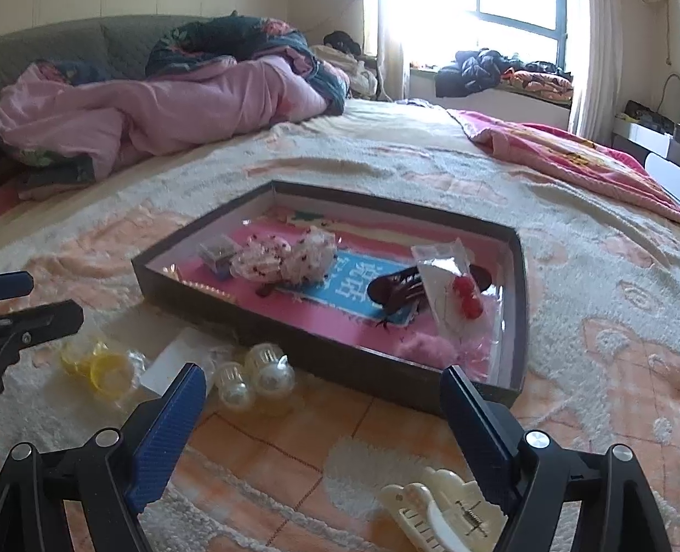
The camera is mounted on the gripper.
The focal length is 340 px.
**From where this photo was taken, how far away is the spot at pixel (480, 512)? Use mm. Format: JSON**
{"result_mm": 98}

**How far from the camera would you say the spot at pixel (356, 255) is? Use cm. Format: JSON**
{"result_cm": 32}

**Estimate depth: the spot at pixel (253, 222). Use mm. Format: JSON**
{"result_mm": 384}

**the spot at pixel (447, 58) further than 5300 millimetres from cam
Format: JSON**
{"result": false}

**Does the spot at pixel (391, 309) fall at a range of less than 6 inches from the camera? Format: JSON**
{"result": false}

